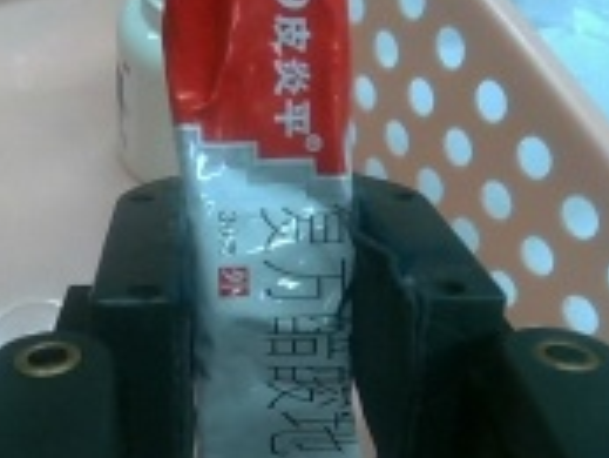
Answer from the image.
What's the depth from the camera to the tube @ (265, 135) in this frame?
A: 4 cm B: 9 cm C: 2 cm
B
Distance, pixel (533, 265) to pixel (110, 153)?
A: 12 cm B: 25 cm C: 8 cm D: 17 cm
A
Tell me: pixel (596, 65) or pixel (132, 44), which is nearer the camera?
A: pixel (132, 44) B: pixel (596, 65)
A
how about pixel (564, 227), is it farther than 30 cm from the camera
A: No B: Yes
A
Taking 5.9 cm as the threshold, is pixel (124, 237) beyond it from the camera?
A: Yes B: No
A
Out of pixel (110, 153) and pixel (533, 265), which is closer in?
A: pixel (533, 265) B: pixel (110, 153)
A
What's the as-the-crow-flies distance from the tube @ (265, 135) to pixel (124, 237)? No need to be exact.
2 cm.
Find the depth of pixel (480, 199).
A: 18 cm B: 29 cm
A
